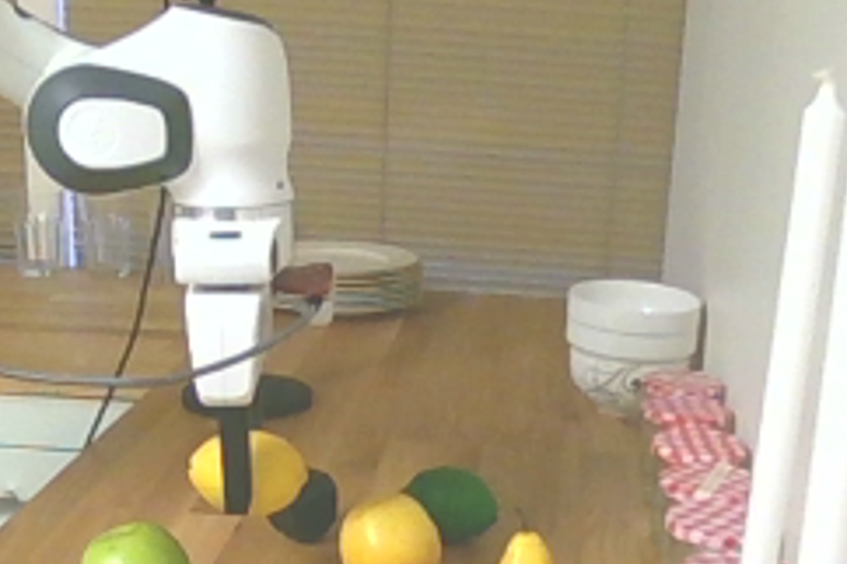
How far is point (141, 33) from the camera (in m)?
0.901
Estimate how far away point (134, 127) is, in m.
0.886
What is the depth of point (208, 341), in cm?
89.6
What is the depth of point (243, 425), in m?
0.969
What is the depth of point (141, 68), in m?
0.893
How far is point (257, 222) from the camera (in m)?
0.932
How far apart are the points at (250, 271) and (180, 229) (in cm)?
6.9
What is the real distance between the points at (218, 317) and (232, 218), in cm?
7.6
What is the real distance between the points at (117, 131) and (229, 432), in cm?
22.0
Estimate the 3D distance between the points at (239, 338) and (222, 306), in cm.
2.3
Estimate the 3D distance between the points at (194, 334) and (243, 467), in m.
0.127
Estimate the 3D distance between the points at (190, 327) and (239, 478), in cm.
13.9
